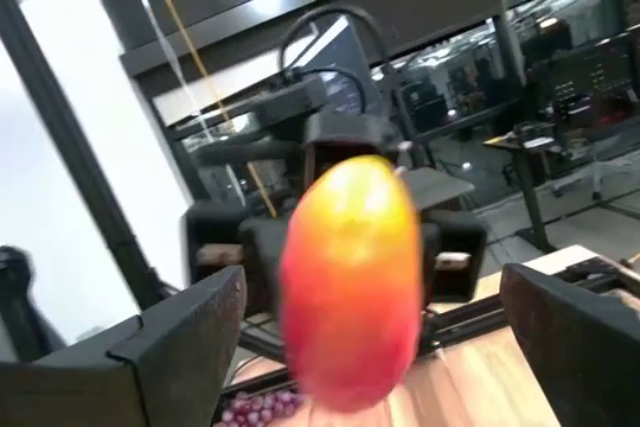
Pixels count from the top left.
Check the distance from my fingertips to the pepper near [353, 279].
0.8 cm
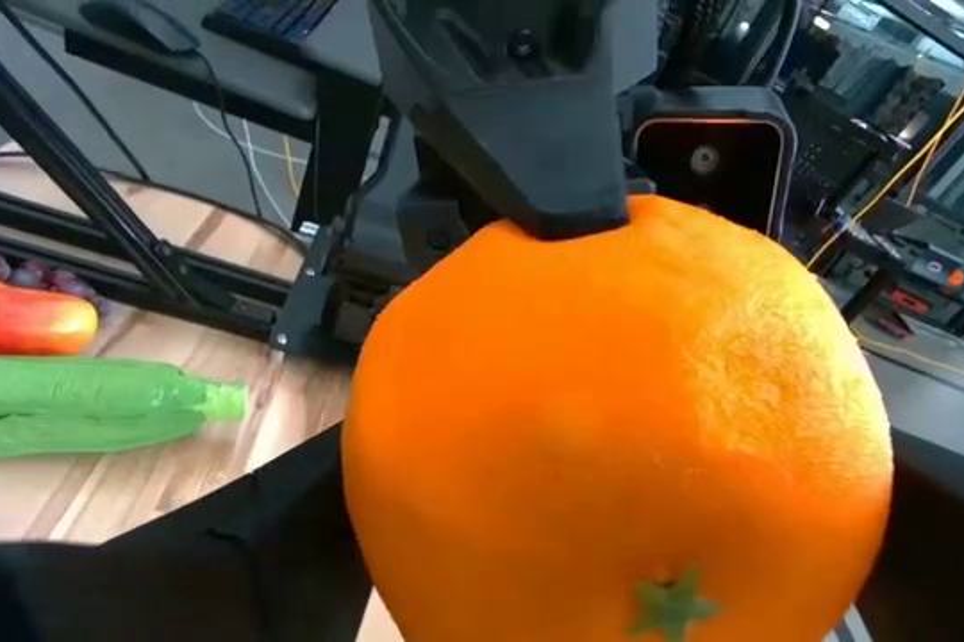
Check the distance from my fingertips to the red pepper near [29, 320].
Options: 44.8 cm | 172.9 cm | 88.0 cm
44.8 cm
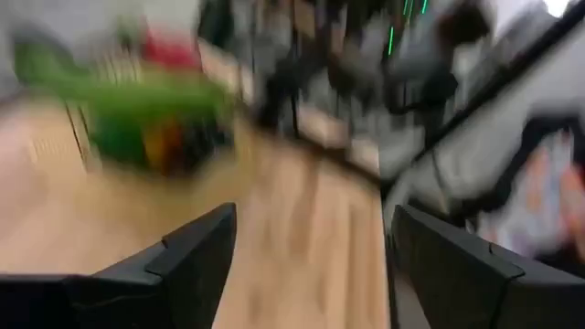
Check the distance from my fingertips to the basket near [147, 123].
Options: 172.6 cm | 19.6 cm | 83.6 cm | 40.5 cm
40.5 cm
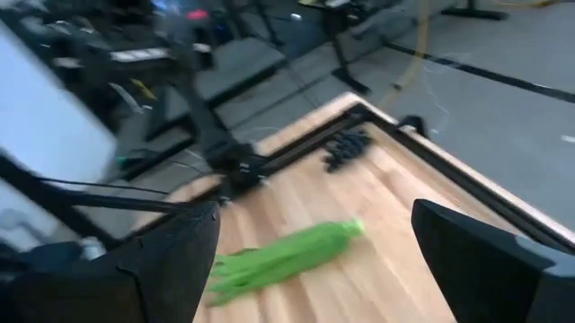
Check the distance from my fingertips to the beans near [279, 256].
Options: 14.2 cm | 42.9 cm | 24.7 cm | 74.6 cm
42.9 cm
